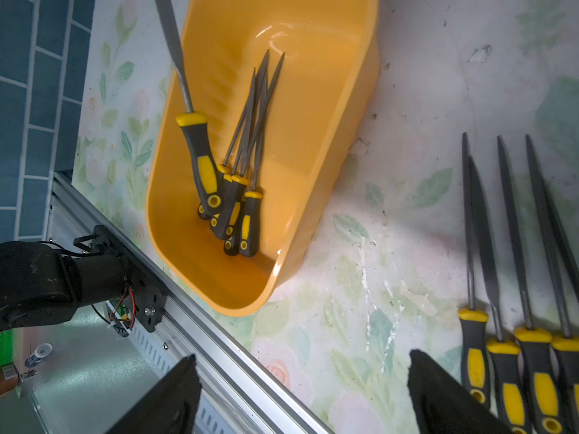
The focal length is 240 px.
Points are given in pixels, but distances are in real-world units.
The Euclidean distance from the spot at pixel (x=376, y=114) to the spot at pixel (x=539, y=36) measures 100 millimeters.
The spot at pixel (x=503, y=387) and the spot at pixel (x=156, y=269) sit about 378 millimeters from each other.
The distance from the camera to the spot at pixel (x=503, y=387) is 149 millimeters.
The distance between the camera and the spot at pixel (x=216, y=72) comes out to 237 millimeters.
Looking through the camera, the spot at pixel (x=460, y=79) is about 169 millimeters away.
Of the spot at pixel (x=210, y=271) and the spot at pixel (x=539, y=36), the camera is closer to the spot at pixel (x=539, y=36).
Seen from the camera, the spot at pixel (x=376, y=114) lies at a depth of 196 millimeters.
